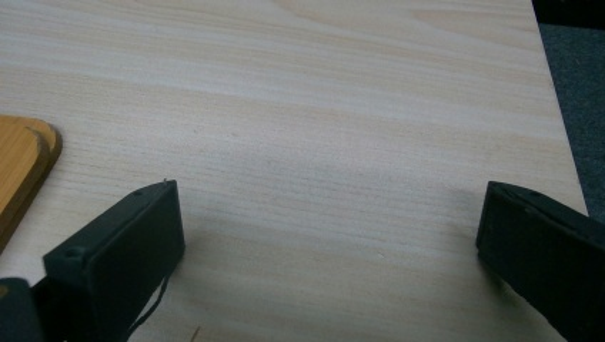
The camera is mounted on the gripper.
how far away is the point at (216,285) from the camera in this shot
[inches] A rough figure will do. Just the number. 4
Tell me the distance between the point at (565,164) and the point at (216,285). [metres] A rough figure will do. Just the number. 0.13
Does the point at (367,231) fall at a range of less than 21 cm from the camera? Yes
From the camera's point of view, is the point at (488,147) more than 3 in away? Yes
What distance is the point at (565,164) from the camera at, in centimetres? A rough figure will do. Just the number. 11
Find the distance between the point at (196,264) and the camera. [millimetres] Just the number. 96
